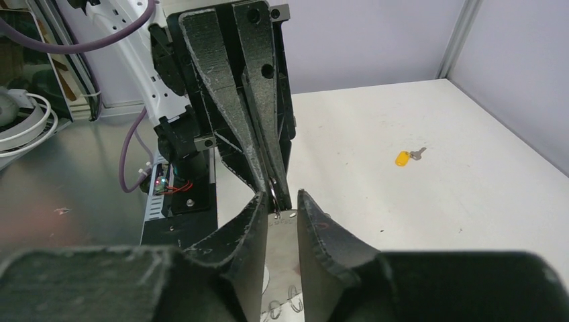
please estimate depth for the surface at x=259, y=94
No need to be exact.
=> 7 inches.
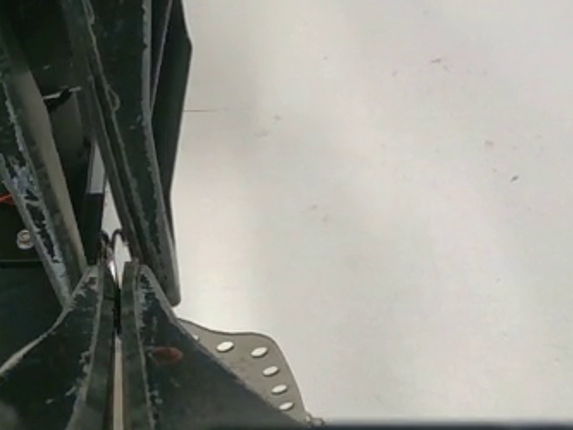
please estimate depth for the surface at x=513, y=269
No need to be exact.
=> 19 inches.
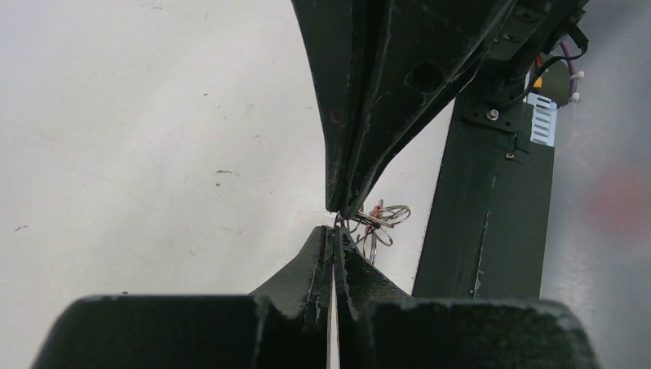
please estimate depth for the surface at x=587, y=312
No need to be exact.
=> 14 inches.
